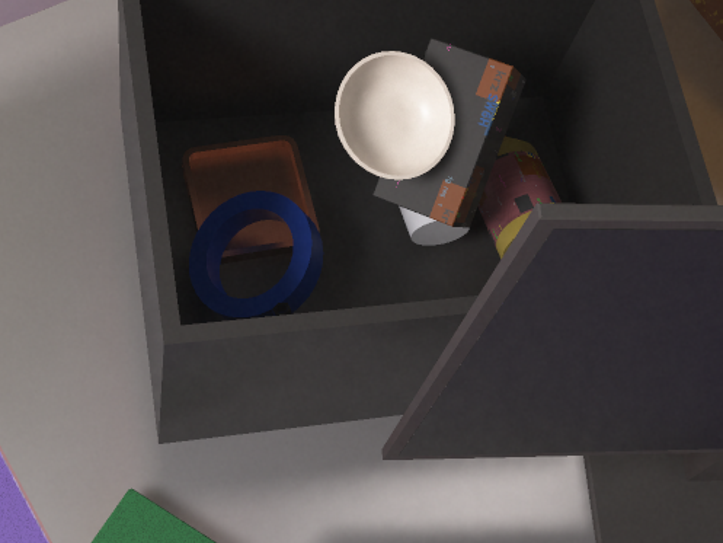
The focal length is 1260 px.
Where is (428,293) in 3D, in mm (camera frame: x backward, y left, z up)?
(-1074, -57, -19)

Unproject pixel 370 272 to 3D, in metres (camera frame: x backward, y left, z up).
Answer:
(-1.073, -0.007, -0.001)

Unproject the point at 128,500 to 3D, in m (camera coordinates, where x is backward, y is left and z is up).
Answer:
(-0.940, 0.174, -0.171)

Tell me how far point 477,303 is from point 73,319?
1.589ft

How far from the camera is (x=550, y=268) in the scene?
0.583m

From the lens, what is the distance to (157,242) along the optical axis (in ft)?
2.677

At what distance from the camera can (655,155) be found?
3.152ft

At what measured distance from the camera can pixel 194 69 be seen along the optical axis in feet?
3.388

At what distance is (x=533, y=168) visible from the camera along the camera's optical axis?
106.0 cm

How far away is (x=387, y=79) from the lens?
37.52 inches

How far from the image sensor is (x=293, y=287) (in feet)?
3.191

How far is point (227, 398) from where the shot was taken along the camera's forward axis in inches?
35.78

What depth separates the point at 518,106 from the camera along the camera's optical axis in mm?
1168
